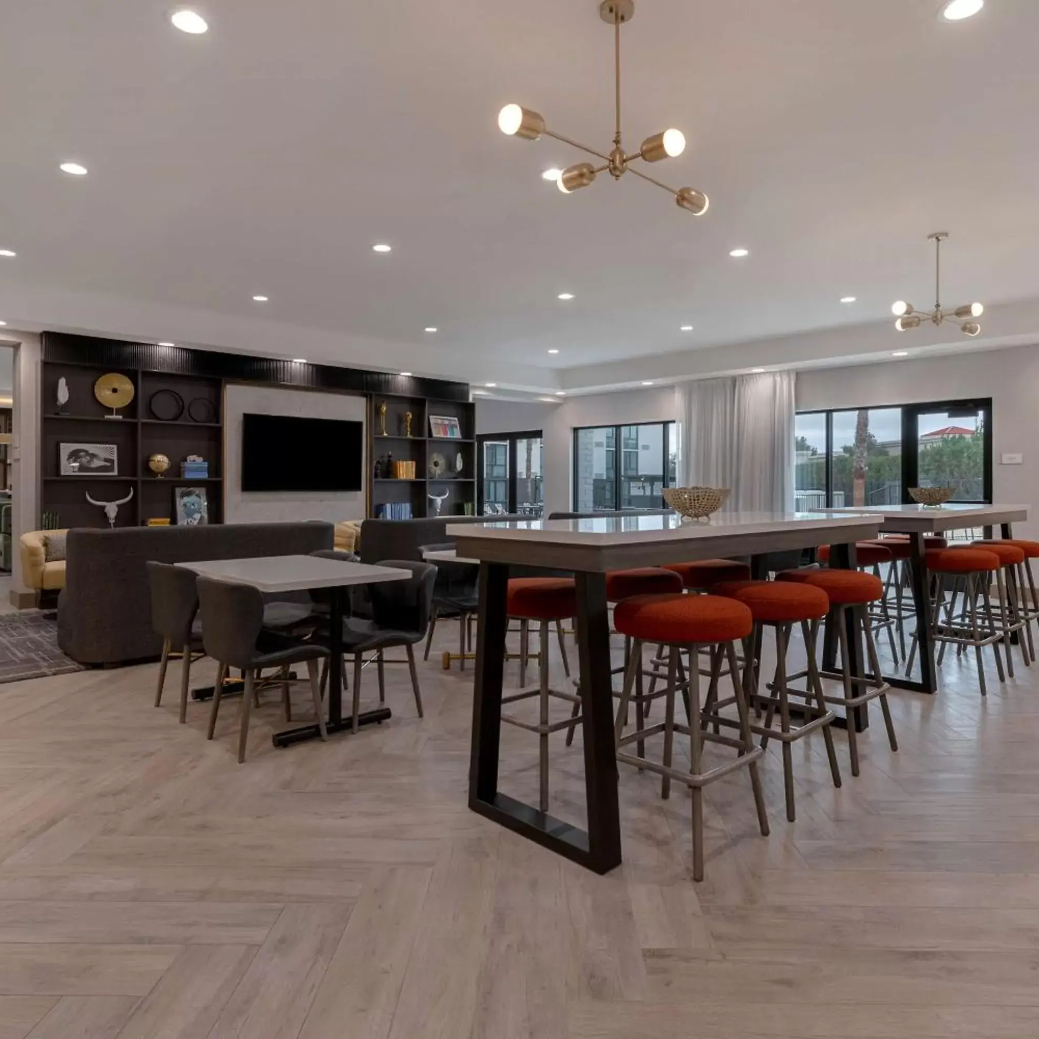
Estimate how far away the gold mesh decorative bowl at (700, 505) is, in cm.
284.2
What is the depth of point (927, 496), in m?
4.840
